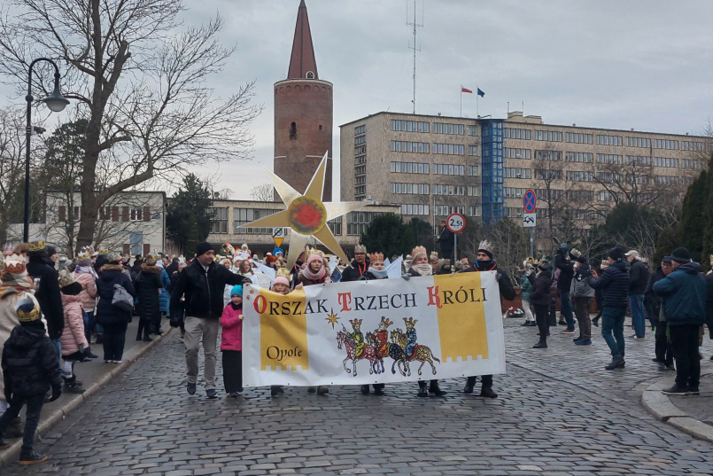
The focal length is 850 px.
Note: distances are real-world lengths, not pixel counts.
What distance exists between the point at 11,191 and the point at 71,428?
119 ft

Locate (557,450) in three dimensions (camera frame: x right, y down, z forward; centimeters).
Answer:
(187, 198, 792)

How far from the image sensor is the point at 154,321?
1990 cm

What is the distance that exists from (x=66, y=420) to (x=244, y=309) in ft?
8.73

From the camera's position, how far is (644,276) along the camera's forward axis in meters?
18.0

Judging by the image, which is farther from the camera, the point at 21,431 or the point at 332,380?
the point at 332,380

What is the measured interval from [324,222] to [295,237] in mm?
1096

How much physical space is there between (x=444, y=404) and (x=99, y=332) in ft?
36.0

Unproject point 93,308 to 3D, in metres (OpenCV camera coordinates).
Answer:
(-4.67, 1.26, 15.05)

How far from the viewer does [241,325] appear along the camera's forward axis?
1145 centimetres

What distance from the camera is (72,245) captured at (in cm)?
2972

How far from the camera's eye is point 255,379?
37.1ft

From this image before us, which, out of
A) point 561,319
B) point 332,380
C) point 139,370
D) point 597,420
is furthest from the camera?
point 561,319

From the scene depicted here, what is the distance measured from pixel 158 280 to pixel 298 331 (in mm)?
7757

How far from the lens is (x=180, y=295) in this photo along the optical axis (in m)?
11.7

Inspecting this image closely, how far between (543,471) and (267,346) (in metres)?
5.25

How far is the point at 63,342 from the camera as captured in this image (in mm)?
11243

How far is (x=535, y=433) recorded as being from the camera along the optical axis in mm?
8765

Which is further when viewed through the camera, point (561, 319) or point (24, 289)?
point (561, 319)

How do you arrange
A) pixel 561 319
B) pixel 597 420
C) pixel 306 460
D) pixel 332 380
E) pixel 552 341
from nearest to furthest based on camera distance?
1. pixel 306 460
2. pixel 597 420
3. pixel 332 380
4. pixel 552 341
5. pixel 561 319

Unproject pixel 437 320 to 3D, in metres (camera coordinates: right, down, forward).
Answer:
(1.10, 1.13, 11.61)

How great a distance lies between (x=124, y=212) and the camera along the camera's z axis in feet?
129

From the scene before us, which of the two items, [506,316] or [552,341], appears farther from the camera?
[506,316]
